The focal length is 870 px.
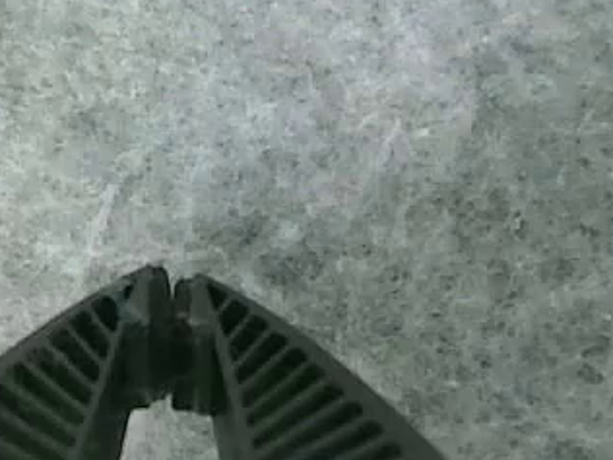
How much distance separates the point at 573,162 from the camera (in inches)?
5.78

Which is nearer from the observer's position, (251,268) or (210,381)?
(210,381)

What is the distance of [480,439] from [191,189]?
6.0 cm

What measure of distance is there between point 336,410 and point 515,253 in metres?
0.057

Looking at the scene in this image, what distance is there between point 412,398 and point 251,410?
0.154 ft

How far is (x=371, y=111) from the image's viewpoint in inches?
5.73

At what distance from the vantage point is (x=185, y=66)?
14.4 cm

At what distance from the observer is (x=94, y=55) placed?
144 millimetres

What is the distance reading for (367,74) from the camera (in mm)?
146

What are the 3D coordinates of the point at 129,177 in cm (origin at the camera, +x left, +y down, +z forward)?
(2.9, -0.9, 14.2)

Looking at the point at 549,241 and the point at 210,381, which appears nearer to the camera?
the point at 210,381

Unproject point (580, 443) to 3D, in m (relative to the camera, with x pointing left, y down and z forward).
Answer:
(-0.042, 0.032, 0.142)

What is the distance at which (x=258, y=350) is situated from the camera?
0.111 m

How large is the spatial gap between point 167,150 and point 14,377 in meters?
0.052

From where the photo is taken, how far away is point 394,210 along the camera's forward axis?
5.66 inches

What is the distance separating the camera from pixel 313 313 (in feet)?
0.463

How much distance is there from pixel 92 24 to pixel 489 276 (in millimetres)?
78

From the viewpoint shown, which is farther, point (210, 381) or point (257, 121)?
point (257, 121)

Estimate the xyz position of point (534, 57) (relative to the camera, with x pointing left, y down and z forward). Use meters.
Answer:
(-0.038, -0.029, 0.149)

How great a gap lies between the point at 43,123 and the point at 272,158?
1.52 inches

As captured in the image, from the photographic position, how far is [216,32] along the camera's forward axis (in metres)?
0.145
